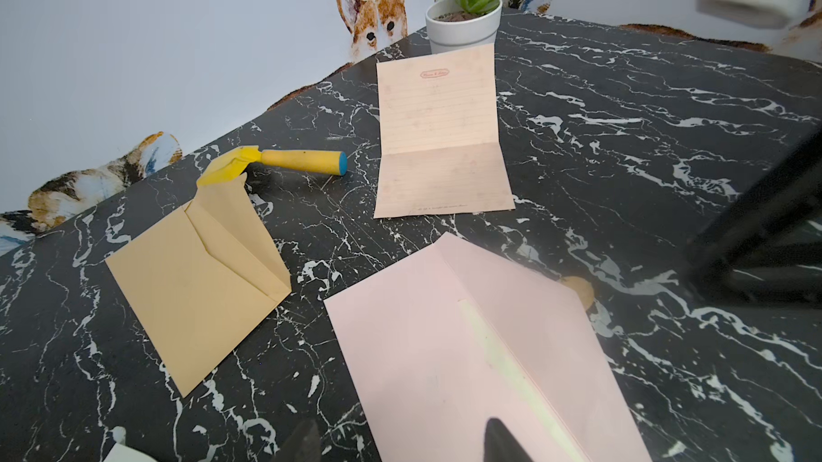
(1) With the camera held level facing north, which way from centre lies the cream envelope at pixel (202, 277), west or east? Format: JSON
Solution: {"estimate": "west"}
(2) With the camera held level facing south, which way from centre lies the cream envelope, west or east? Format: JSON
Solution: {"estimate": "east"}
